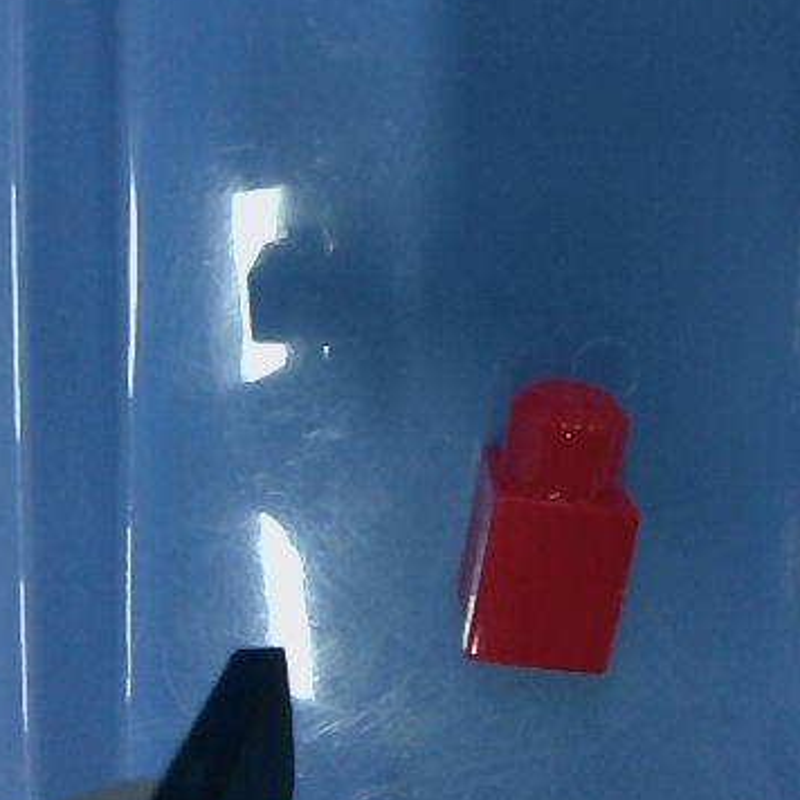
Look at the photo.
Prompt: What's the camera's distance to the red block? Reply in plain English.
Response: About 21.8 cm.

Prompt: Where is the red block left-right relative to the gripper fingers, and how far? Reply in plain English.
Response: Looks like 0.5 cm to the left.

